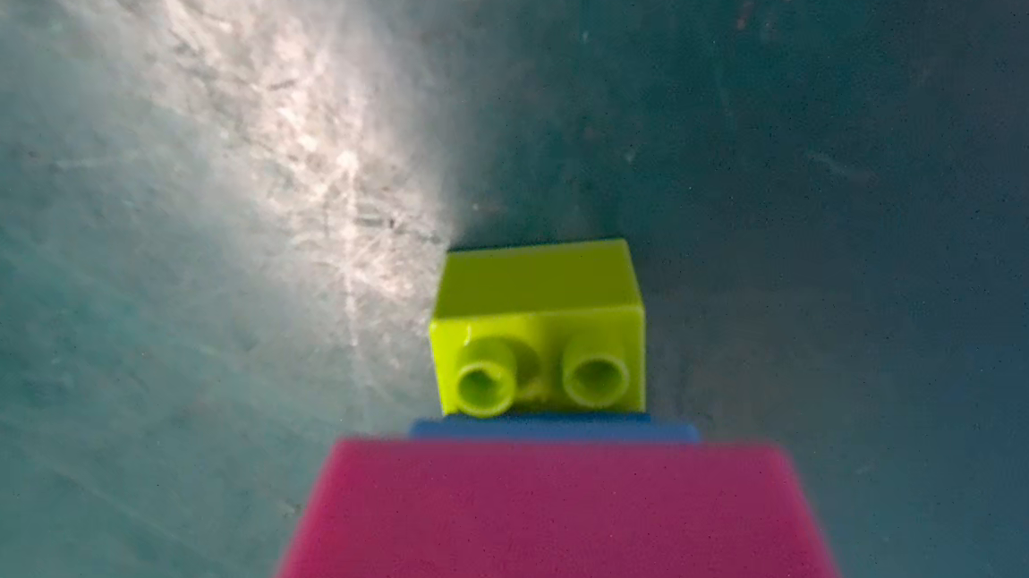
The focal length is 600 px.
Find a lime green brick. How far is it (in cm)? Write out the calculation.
Pixel: (539, 312)
Endpoints: (429, 331), (644, 325)
Size in the image = √((644 - 429)² + (331 - 325)²) = 215 px
Actual size ≈ 3.1 cm
Distance from the camera = focal length × actual size / size in the image = 600 × 3.1 / 215 = 8.7 cm
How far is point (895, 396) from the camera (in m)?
0.120
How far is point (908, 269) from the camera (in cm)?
10.8
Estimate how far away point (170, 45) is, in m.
0.089
